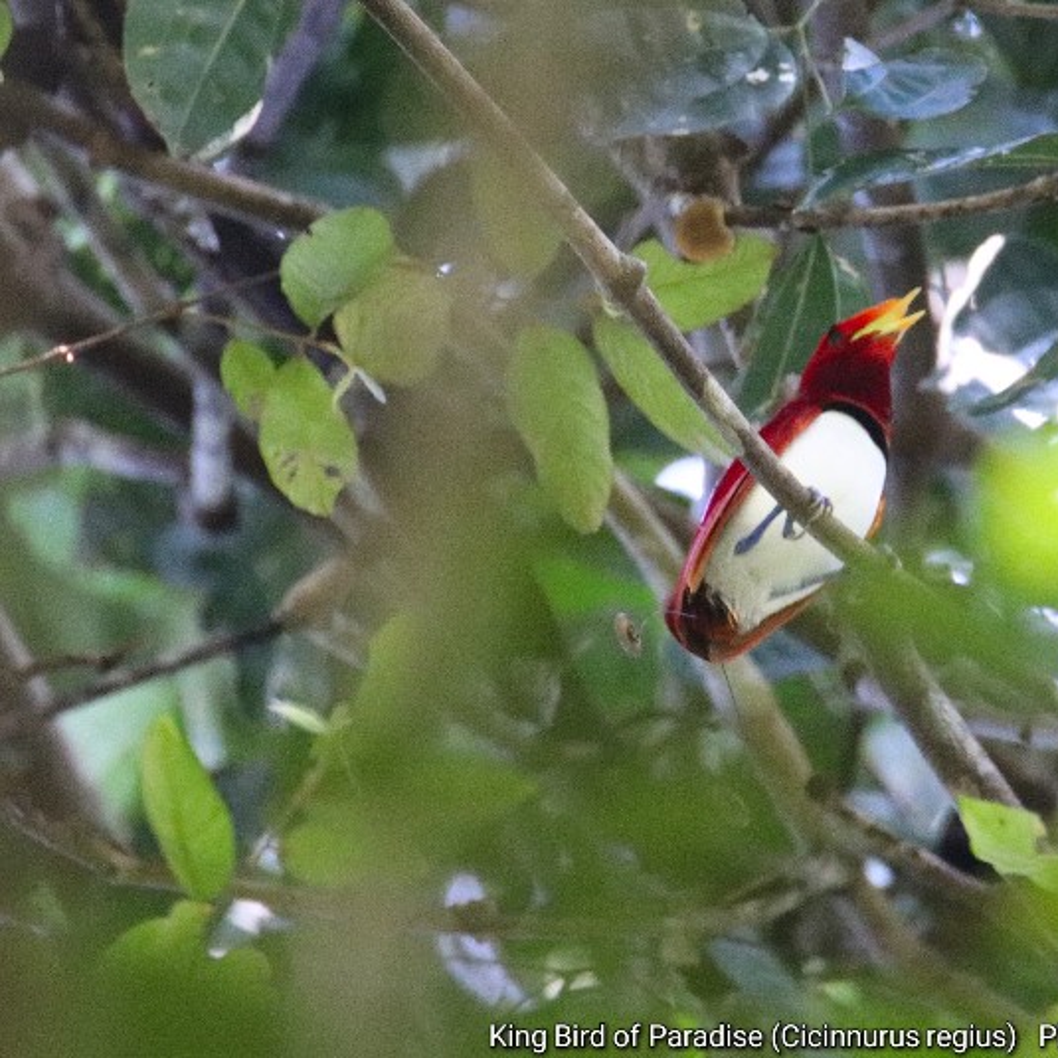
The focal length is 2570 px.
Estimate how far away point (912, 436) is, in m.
1.293
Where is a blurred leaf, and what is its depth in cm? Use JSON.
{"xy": [958, 161], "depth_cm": 91.4}
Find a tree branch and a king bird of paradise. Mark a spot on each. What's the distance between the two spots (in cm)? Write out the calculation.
Tree branch: at (912, 210), depth ≈ 95.4 cm
King bird of paradise: at (827, 461), depth ≈ 104.2 cm
Offset across the image ≈ 9.6 cm
Depth offset = 104.2 − 95.4 = 8.8 cm
Straight-line distance = √(offset across the image² + depth offset²) = √(9.6² + 8.8²) = 13.0 cm
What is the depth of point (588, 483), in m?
0.935
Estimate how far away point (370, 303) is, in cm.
95.0
